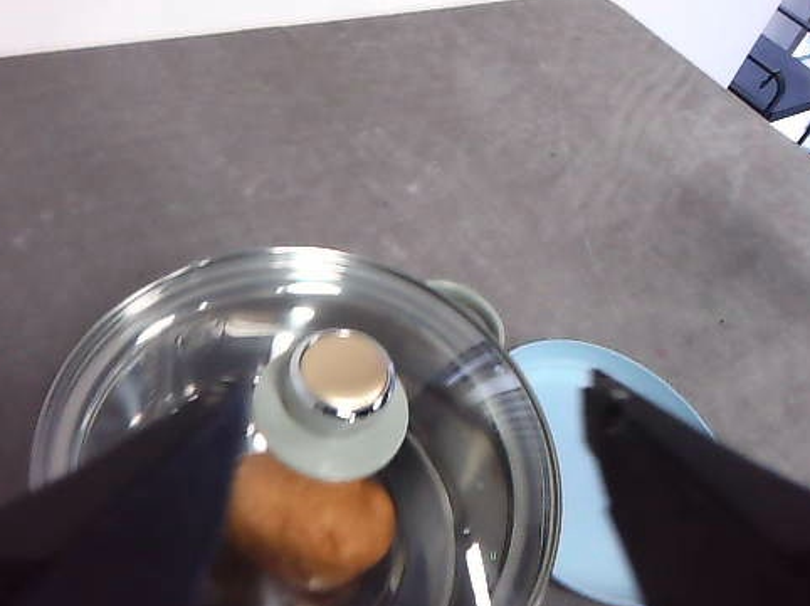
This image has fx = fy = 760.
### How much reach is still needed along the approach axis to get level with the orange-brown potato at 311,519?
19.7 centimeters

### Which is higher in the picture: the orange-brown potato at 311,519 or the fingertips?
the fingertips

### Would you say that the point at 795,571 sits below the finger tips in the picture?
yes

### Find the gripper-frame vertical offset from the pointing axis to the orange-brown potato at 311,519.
down 18.6 centimeters

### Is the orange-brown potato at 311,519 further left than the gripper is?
yes

